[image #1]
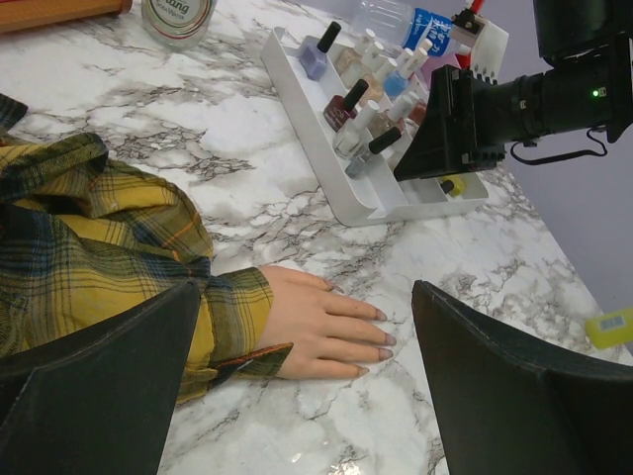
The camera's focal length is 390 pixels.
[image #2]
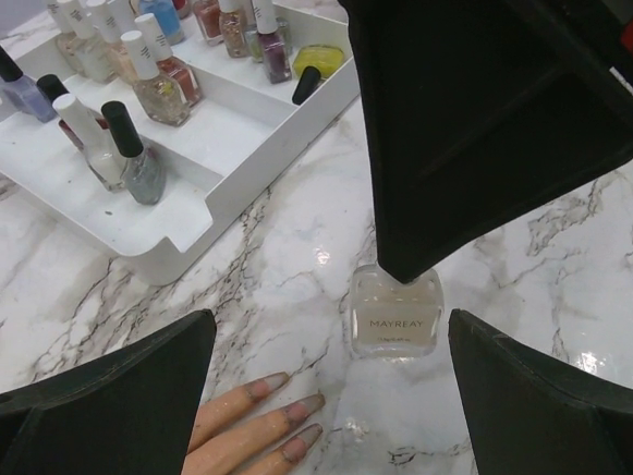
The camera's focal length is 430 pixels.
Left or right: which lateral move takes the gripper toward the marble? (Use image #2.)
right
